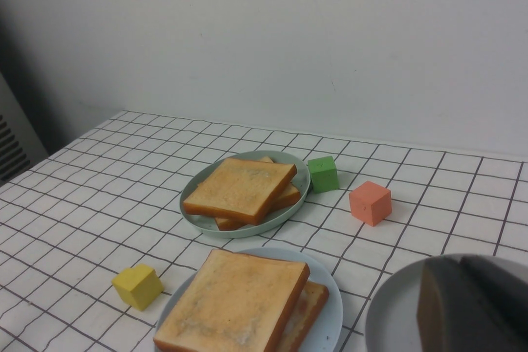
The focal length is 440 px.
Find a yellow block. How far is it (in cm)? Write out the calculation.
Location: (137, 284)
Endpoints: (122, 300), (153, 268)
Apparent size = √((153 - 122)² + (300 - 268)²) = 45 px
Physical size ≈ 5.0 cm
Distance from the camera = focal length · physical size / apparent size = 440 · 5.0 / 45 = 48.9 cm
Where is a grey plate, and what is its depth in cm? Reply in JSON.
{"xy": [391, 329], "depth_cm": 40.8}
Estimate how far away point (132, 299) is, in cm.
48.6
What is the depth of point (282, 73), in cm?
69.1
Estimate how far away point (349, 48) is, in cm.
60.6
